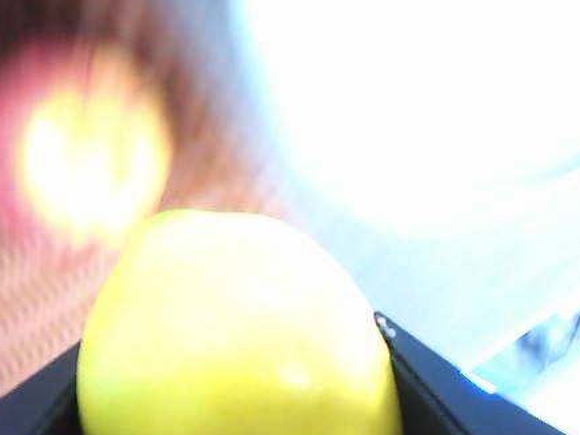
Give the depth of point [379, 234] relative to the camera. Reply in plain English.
325 millimeters from the camera.
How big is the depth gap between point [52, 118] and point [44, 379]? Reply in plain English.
Looks like 107 millimeters.
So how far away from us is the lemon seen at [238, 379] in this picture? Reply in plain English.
I'd estimate 86 millimeters.
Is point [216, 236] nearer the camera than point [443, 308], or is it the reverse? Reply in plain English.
point [216, 236]
